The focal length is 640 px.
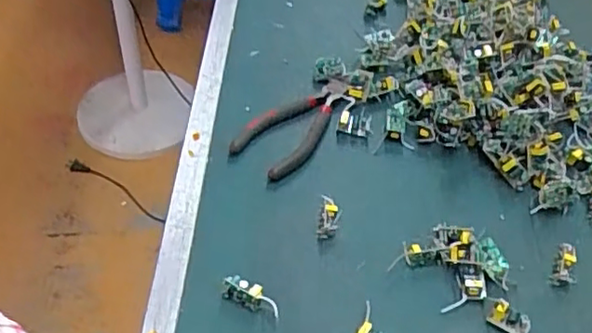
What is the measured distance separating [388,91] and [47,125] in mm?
1224

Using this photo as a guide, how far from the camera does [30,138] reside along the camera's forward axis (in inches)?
60.13

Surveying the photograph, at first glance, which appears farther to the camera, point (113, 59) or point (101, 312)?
point (113, 59)

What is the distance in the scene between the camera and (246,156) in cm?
45.7

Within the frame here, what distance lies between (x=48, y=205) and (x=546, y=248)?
116.8 cm

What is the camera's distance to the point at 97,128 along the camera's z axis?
1490mm

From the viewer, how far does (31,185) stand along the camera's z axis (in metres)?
1.422

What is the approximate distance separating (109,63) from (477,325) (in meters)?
1.383

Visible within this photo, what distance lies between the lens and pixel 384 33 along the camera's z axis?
55.6 centimetres

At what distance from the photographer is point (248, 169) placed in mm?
452

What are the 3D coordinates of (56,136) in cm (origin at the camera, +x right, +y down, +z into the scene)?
(-56.0, -7.0, 150.5)

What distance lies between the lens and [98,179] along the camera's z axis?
55.45 inches

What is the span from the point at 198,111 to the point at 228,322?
18.4 cm

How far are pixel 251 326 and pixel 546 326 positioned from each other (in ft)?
0.601

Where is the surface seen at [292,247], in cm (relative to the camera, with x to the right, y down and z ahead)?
(-0.2, 5.3, 41.5)

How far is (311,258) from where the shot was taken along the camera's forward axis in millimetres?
413

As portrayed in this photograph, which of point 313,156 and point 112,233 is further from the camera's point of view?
point 112,233

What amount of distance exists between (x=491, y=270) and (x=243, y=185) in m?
0.174

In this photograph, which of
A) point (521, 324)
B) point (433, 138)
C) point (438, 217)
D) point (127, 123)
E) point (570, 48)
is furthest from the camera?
point (127, 123)

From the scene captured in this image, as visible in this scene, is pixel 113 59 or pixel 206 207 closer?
pixel 206 207

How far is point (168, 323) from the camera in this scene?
0.378 metres

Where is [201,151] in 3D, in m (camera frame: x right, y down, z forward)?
(-0.069, -0.011, 0.471)

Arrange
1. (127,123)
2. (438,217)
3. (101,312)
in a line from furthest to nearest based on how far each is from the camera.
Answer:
(127,123) → (101,312) → (438,217)
